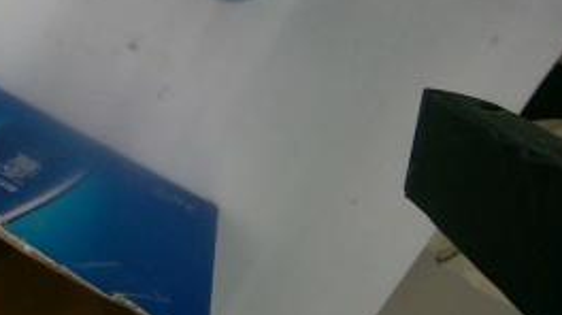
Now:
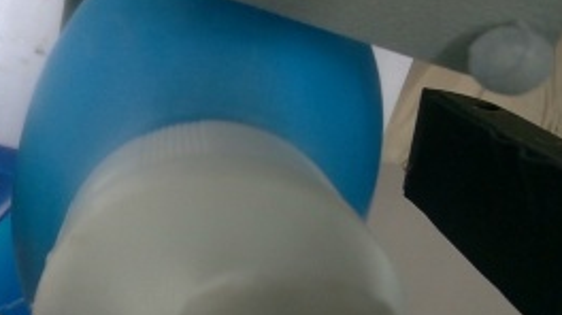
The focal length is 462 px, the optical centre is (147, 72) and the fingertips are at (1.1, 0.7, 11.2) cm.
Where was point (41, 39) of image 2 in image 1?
[137, 36]
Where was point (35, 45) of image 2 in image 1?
[130, 40]
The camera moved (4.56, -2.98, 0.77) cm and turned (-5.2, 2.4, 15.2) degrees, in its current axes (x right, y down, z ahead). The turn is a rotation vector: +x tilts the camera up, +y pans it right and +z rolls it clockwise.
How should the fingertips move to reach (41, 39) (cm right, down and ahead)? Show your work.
Match in image 1: (137, 36)
Lens distortion: small
Corrected for the turn = (137, 36) rotated by (5.2, -2.4, -15.2) degrees = (103, 0)
Disparity in x = 103 - 41 = 62 px
Pixels from centre = 103 - 147 = -44 px
Depth = (focal length * move right - pixels from centre * move ahead) / disparity = (462 * 4.56 - (-44) * 0.77) / 62 = (2106.72 - (-33.88)) / 62 = 2140.6 / 62 = 34.5 cm
Right of the camera = (x - centre x) * depth / focal length = (41 - 147) * 34.5 / 462 = -7.9 cm
Down from the camera = (y - centre y) * depth / focal length = (39 - 72) * 34.5 / 462 = -2.5 cm
Offset = (right, down, depth) - fingertips = (-7.9, -2.5, 34.5) - (1.1, 0.7, 11.2) = (-9.0, -3.2, 23.3) cm
Between the fingers? no
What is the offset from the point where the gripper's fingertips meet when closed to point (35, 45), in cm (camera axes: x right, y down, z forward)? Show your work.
Match in image 1: (130, 40)
Lens distortion: small
Corrected for the turn = (130, 40) rotated by (5.2, -2.4, -15.2) degrees = (97, 6)
Disparity in x = 97 - 35 = 62 px
Pixels from centre = 97 - 147 = -50 px
Depth = (focal length * move right - pixels from centre * move ahead) / disparity = (462 * 4.56 - (-50) * 0.77) / 62 = (2106.72 - (-38.5)) / 62 = 2145.22 / 62 = 34.6 cm
Right of the camera = (x - centre x) * depth / focal length = (35 - 147) * 34.6 / 462 = -8.4 cm
Down from the camera = (y - centre y) * depth / focal length = (45 - 72) * 34.6 / 462 = -2.0 cm
Offset = (right, down, depth) - fingertips = (-8.4, -2.0, 34.6) - (1.1, 0.7, 11.2) = (-9.5, -2.7, 23.4) cm
Between the fingers? no
